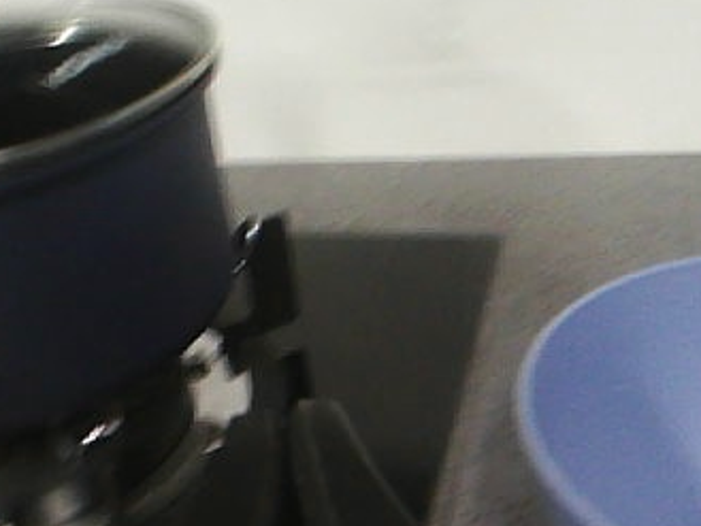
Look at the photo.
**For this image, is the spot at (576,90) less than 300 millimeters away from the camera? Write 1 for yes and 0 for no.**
0

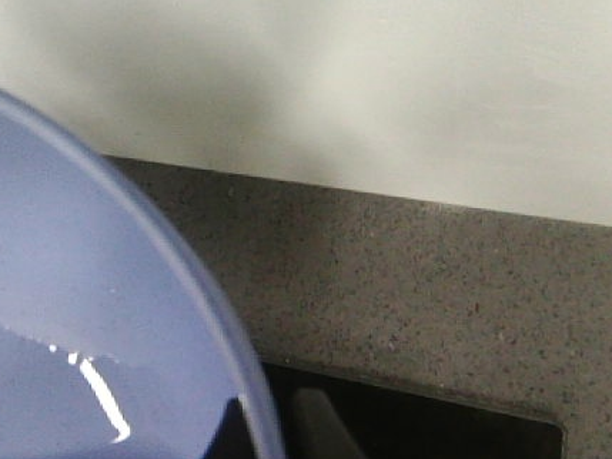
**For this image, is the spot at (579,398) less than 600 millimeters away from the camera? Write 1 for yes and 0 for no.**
1

